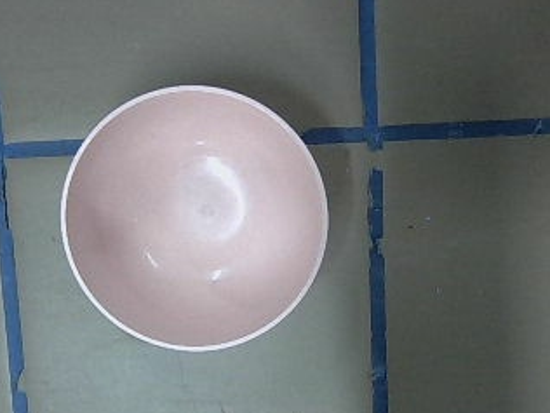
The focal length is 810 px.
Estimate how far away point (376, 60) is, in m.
0.502
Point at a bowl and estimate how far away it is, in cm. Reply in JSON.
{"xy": [194, 206], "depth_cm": 51.0}
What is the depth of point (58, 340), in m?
0.531
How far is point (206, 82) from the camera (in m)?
0.505
